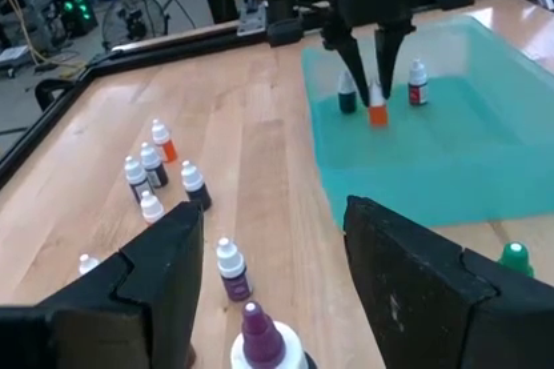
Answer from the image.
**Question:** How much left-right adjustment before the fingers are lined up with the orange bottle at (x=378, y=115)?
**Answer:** 138 millimetres right

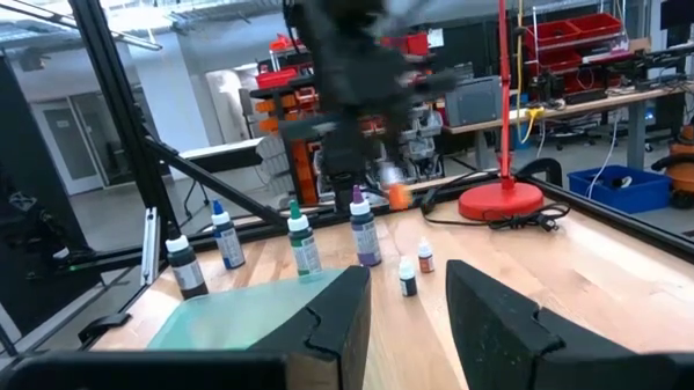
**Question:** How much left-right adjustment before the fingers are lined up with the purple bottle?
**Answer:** 27 millimetres left

